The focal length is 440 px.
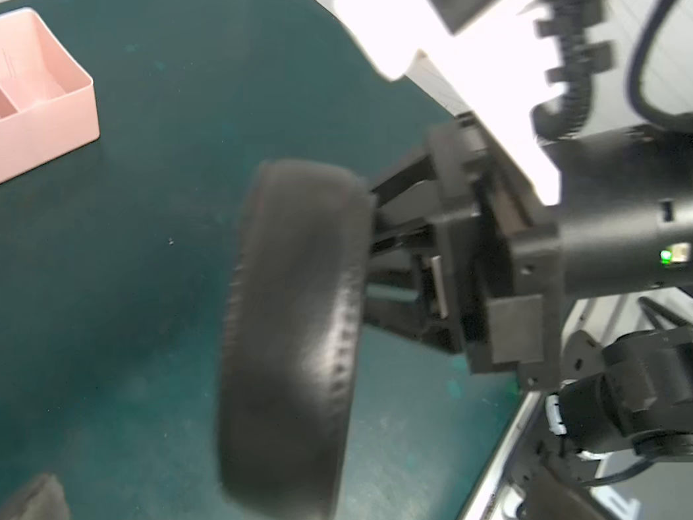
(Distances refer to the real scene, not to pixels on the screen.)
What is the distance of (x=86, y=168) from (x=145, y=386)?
22.3cm

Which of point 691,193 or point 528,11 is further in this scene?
point 691,193

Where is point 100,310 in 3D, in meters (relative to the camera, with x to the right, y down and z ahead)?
(-0.218, 0.041, 0.362)

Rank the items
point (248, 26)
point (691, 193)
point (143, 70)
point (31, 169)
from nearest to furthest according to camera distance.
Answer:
point (691, 193) < point (31, 169) < point (143, 70) < point (248, 26)

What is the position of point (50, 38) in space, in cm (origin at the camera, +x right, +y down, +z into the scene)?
(-29.8, -20.9, 40.2)

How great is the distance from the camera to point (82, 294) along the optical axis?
1.188ft

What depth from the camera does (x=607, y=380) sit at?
1.261ft

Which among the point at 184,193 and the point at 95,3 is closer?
the point at 184,193

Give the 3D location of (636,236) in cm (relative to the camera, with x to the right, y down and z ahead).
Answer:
(9.5, -0.7, 16.5)

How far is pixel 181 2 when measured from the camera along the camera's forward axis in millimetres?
579

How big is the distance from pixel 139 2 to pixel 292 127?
0.875 feet

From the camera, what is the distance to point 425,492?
1.304ft

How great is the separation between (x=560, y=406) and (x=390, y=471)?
0.174 m

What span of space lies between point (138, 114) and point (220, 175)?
4.62 inches

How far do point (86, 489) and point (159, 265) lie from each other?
0.599 feet

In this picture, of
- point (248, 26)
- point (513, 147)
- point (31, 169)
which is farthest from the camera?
point (248, 26)

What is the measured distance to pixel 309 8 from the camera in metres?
0.668

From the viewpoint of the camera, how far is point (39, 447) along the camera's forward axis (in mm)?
302

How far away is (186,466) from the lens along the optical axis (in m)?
0.334

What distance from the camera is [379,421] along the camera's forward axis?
0.411 meters

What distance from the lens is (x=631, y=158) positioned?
0.169m

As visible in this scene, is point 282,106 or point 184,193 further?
point 282,106

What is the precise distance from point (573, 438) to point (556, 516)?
396 mm
